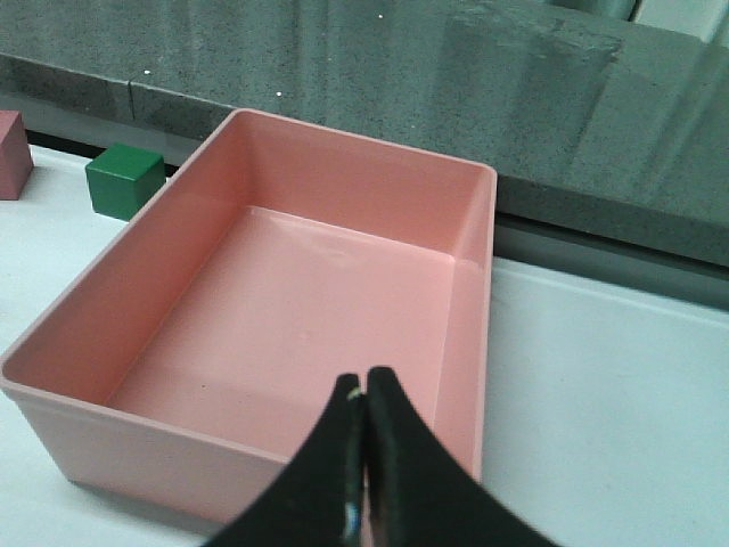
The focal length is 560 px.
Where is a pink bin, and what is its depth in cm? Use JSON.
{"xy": [308, 253], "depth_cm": 52.1}
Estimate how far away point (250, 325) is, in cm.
44.3
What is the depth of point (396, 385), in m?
0.10
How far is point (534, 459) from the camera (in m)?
0.40
